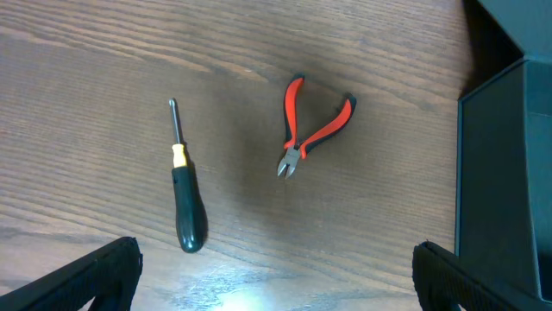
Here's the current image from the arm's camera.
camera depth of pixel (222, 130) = 0.285 m
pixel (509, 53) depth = 0.314 m
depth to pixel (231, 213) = 0.265 m
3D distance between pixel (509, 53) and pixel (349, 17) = 0.184 m
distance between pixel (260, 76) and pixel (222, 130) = 0.072 m
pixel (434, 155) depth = 0.283 m
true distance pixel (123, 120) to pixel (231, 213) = 0.147 m
